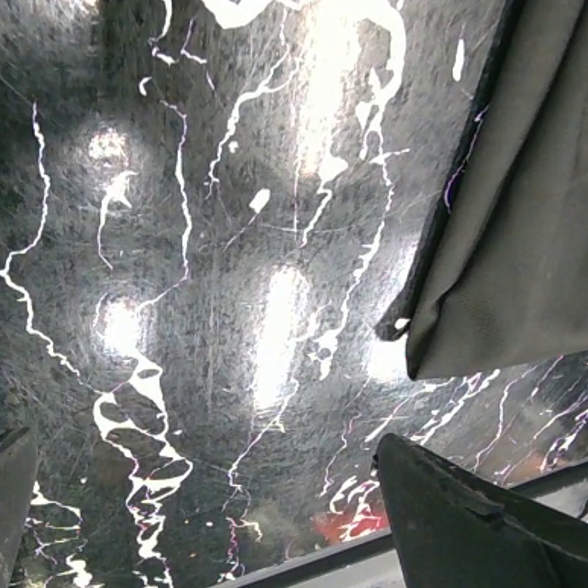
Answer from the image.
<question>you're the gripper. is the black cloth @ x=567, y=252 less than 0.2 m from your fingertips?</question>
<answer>yes</answer>
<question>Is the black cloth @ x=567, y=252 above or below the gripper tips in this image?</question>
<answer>above</answer>
